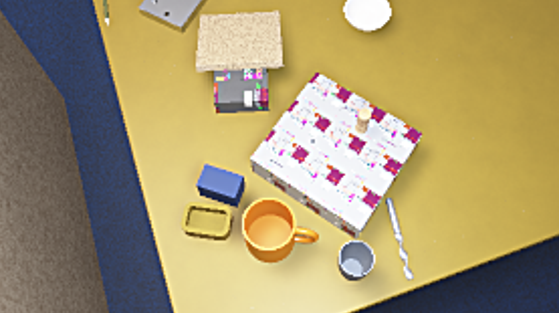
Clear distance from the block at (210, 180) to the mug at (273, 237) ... 3 cm
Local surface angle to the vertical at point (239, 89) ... 90°
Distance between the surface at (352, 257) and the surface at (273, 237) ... 13 cm
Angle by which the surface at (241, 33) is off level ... 19°
